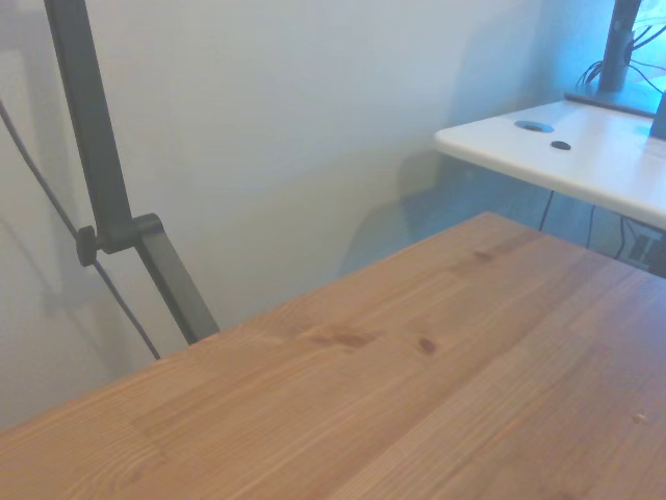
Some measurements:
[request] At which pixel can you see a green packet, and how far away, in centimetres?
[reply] Green packet not found
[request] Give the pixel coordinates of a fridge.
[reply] Fridge not found
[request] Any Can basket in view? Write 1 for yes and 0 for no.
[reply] 0
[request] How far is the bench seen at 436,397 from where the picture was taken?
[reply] 45.7cm
